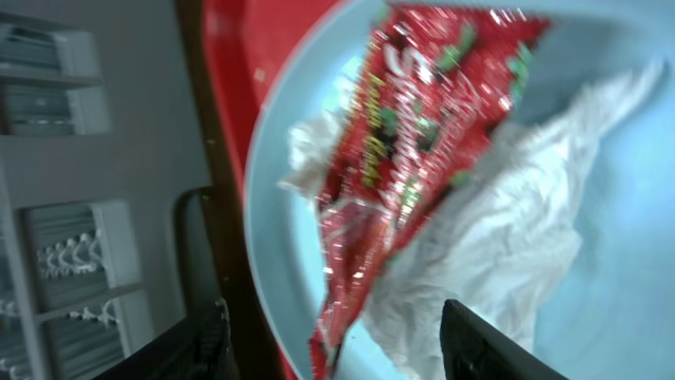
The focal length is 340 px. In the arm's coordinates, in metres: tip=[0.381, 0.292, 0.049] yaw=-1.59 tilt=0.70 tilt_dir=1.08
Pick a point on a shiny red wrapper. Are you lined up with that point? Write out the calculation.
Shiny red wrapper: pixel (423, 137)
Going straight down, the gripper lands at: (402, 270)
Offset right in the picture ≈ 0.010 m
Offset up in the picture ≈ 0.049 m
Picture right, in the arm's axes = (cos(yaw), sin(yaw)) = (cos(-1.59), sin(-1.59)) = (-0.019, -1.000)
Picture up, in the arm's axes = (-sin(yaw), cos(yaw)) = (1.000, -0.019)
Move = offset right · picture right + offset up · picture up = 0.010 · (-0.019, -1.000) + 0.049 · (1.000, -0.019) = (0.049, -0.011) m
Goal = tip + move = (0.381, 0.292) + (0.049, -0.011) = (0.430, 0.281) m
Length of the move = √(0.049² + (-0.011)²) = 0.050 m
Lined up (within 0.02 m)? 0.050 ≥ 0.02, so no
